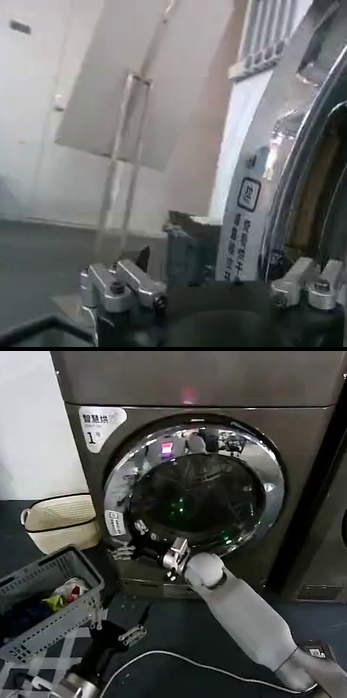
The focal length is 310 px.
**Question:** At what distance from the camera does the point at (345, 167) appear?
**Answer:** 0.2 m

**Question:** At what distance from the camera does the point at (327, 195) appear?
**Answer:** 0.2 m

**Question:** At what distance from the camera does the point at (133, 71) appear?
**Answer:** 1.4 m

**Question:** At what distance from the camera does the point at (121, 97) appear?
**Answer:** 1.4 m

